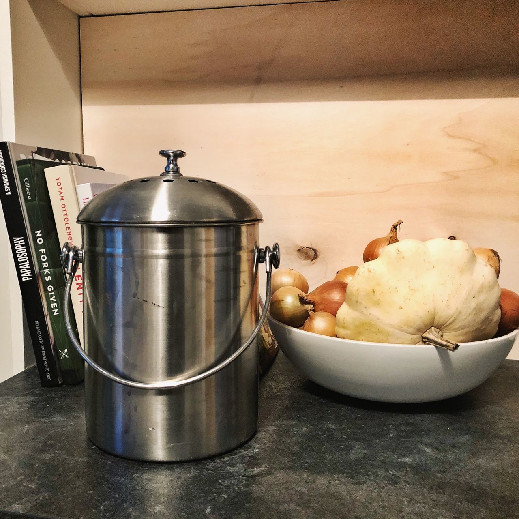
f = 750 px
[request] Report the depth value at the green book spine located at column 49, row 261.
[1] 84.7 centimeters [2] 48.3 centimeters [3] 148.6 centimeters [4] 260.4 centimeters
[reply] [1]
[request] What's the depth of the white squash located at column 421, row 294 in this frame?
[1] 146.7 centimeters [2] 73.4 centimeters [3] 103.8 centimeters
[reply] [2]
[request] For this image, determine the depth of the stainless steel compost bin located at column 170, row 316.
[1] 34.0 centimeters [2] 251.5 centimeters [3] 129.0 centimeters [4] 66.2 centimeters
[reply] [4]
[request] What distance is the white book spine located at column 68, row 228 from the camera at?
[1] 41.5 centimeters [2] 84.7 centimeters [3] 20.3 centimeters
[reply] [2]
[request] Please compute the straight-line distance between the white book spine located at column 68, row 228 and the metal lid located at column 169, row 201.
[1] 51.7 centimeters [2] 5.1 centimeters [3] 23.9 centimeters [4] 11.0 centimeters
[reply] [3]
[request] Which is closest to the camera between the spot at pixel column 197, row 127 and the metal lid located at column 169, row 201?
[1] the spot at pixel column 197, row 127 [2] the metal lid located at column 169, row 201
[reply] [2]
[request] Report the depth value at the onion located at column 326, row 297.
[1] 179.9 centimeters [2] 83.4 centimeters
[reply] [2]
